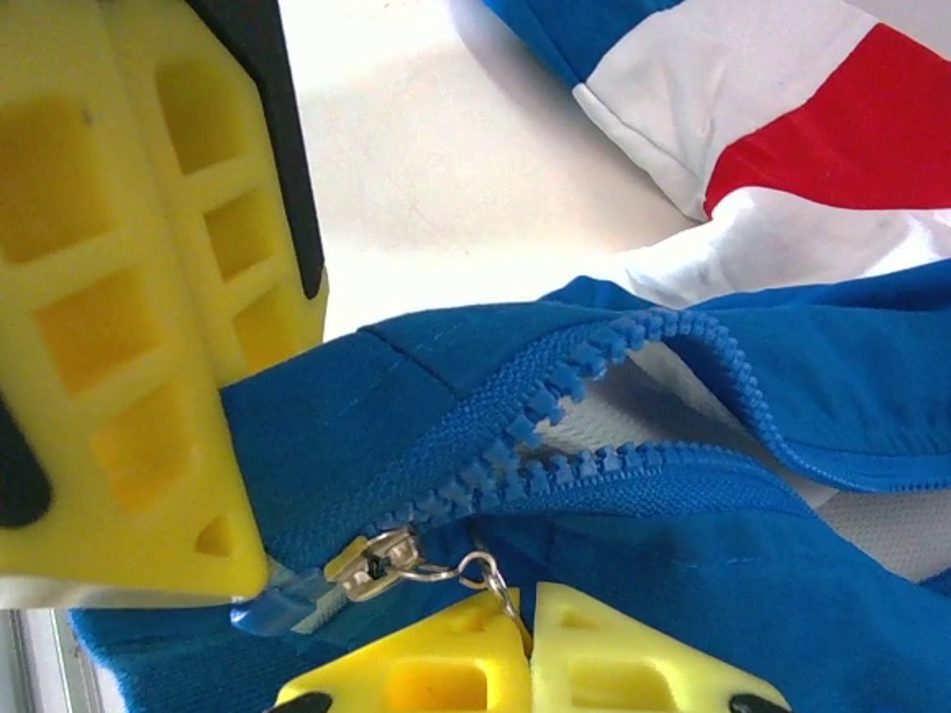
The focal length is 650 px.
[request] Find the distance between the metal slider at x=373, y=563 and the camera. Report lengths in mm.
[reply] Approx. 82 millimetres
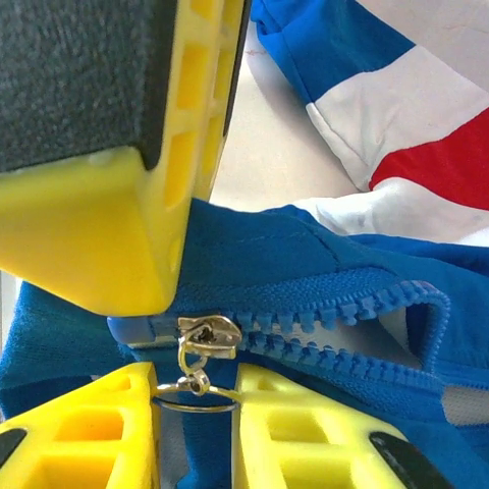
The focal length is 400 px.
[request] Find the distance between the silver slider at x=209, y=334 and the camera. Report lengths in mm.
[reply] Approx. 82 millimetres
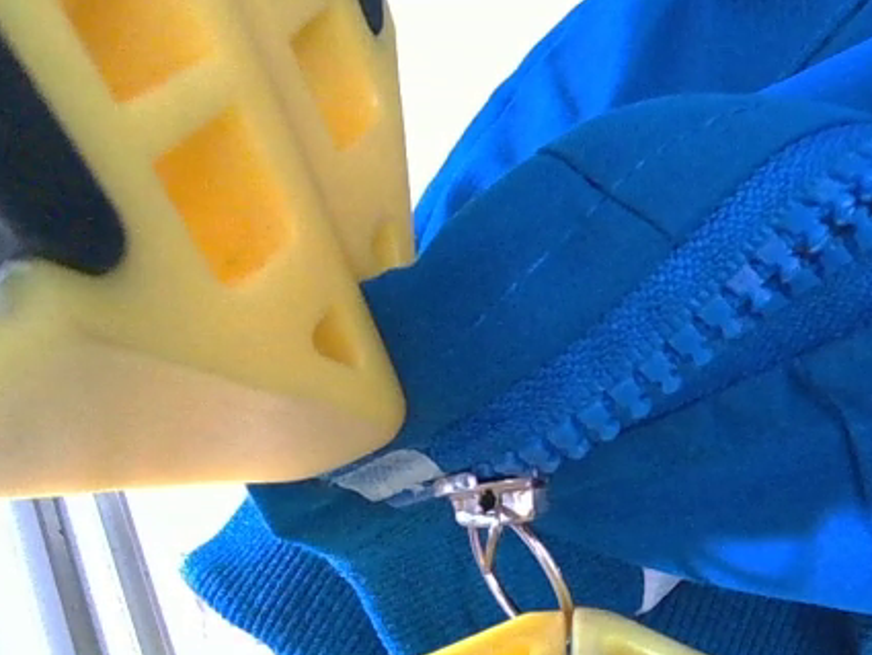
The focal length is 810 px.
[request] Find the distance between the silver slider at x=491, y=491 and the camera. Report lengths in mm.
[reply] Approx. 87 millimetres
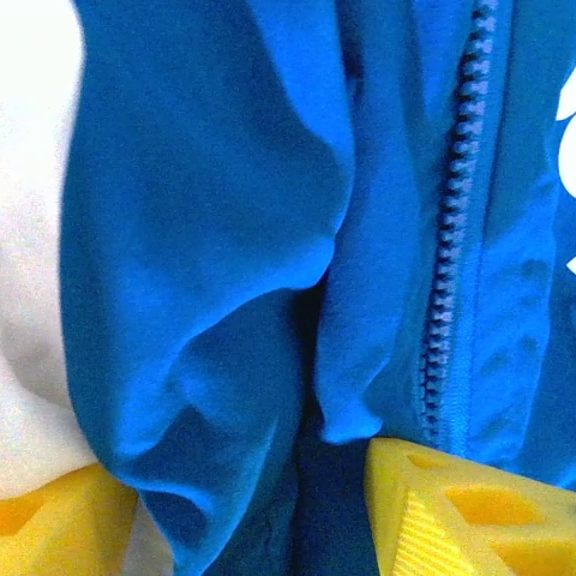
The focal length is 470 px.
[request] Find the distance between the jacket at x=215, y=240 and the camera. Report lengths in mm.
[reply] Approx. 67 millimetres
